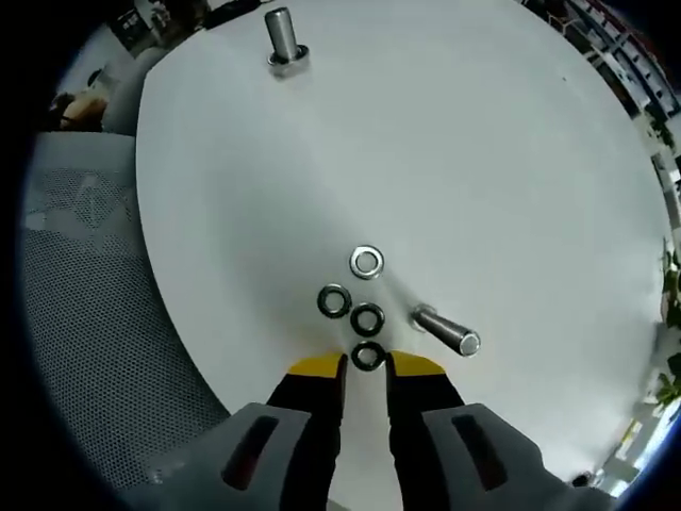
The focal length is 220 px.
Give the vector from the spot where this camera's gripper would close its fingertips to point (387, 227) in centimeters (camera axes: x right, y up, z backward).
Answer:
(0.7, 7.1, -0.1)

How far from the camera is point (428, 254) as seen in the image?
0.127 m

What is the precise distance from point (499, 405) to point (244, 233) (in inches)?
8.66

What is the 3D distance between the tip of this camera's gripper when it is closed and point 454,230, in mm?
85

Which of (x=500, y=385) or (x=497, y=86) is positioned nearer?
(x=500, y=385)

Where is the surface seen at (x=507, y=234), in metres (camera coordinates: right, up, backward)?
(0.102, 0.013, -0.128)

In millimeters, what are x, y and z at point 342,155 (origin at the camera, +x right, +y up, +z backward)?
(-9, 63, -134)

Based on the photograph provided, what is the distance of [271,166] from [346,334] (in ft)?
0.380

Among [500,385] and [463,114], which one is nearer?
[500,385]

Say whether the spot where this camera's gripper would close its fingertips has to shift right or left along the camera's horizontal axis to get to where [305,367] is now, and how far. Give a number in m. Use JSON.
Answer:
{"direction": "left", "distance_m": 0.033}

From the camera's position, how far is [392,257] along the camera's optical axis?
5.01 inches

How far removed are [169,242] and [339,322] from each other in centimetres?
14.3

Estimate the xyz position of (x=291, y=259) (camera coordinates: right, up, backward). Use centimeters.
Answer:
(-3.8, -0.3, -12.7)

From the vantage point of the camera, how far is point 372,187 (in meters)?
0.131

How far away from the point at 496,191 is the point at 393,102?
0.099m

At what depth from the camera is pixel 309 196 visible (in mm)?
131

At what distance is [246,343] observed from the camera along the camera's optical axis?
0.400 feet

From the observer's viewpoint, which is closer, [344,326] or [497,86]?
[344,326]

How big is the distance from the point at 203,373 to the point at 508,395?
0.227 m

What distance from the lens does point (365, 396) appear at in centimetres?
11.9

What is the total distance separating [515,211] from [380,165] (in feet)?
0.334

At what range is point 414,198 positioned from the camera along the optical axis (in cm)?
13.1

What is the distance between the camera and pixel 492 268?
0.126 metres

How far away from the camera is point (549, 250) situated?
127 millimetres

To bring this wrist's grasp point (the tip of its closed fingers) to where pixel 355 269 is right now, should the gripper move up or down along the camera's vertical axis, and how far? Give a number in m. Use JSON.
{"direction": "up", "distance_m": 0.047}
